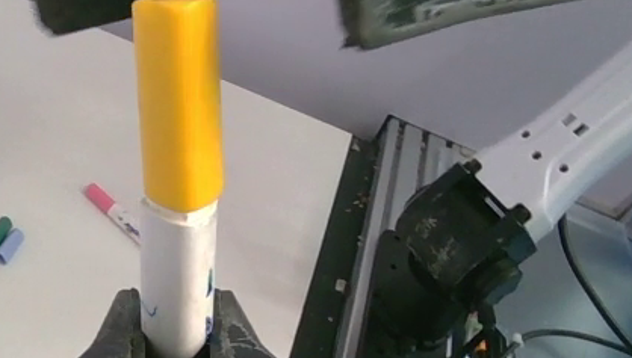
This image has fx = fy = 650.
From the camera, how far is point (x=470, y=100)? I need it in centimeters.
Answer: 79.1
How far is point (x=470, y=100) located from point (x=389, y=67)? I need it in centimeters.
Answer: 10.0
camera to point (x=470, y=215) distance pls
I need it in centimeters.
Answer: 47.6
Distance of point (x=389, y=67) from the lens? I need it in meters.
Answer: 0.775
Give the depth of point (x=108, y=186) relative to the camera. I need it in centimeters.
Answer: 55.4
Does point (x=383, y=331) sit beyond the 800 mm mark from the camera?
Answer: nope
